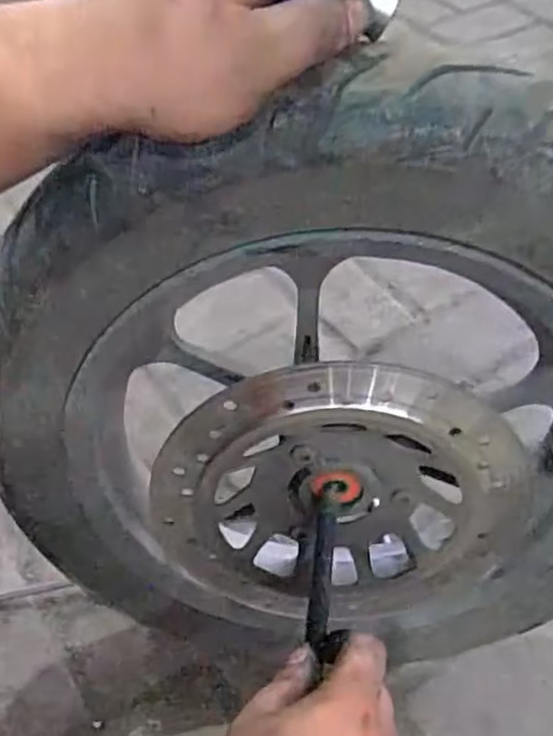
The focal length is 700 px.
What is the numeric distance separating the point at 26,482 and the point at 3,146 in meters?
0.208

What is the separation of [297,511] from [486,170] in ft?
0.728

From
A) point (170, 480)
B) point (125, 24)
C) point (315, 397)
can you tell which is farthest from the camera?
point (170, 480)

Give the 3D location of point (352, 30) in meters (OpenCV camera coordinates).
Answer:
(0.029, -0.130, 0.297)

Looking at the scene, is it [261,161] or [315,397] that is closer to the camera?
[261,161]

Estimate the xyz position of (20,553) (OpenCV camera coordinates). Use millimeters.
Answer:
(-254, 185, 670)

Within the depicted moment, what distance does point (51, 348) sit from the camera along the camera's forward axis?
35.9cm

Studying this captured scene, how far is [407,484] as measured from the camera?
410 mm

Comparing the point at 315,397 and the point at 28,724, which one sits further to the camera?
the point at 28,724

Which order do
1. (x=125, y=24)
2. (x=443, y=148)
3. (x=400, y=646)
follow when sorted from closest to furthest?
(x=125, y=24) < (x=443, y=148) < (x=400, y=646)

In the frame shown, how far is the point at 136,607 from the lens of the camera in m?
0.498

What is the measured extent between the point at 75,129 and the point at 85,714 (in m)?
0.473

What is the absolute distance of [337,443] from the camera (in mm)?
389

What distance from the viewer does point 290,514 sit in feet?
1.400

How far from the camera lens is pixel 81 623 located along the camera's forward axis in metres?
0.608

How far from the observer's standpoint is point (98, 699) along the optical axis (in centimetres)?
56.2

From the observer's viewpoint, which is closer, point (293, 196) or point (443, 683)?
point (293, 196)

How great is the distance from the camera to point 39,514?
43.6 centimetres

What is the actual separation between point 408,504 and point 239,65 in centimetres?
25.9

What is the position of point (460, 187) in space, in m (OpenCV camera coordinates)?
(0.076, -0.072, 0.304)

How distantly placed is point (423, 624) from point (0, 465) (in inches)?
12.54

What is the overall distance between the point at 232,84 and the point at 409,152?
76mm

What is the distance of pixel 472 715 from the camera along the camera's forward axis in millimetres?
531
